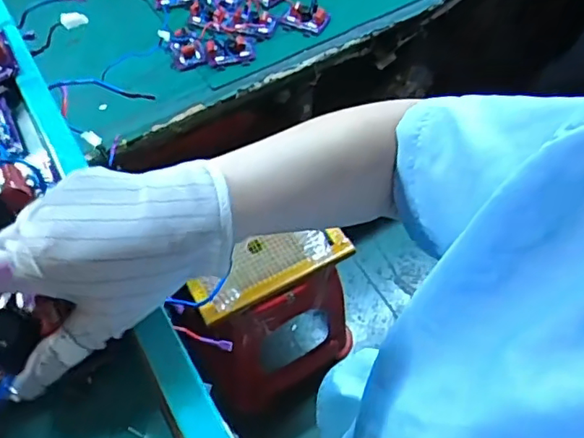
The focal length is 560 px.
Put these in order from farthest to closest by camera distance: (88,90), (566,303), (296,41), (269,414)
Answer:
(269,414)
(296,41)
(88,90)
(566,303)

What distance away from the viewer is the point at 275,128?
1.32 metres

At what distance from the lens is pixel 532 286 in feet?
0.90

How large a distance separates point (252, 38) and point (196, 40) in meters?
0.13

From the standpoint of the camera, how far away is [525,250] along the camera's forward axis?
0.913 feet

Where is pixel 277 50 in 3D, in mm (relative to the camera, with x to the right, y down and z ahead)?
(-31, -361, 1179)

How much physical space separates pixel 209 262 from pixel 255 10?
1036 millimetres

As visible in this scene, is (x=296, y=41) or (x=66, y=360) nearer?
(x=66, y=360)

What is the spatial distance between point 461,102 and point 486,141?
5.1 centimetres

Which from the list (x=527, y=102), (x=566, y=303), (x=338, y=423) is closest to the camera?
(x=566, y=303)

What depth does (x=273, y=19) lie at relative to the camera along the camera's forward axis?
1214 mm

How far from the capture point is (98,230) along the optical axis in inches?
10.93

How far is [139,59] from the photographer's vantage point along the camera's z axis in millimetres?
1114

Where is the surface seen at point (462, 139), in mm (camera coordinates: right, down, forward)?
(104, -49, 348)

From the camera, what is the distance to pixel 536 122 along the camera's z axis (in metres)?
0.32

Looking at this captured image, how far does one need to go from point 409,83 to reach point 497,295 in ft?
5.67

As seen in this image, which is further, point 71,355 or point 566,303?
point 71,355

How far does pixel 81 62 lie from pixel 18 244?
904 mm

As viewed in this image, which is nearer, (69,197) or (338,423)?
(69,197)

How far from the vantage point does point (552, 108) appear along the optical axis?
314 mm

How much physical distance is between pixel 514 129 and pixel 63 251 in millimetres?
254

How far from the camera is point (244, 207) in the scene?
0.32 m

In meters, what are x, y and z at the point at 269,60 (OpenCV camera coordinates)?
(-0.049, -0.334, 1.158)
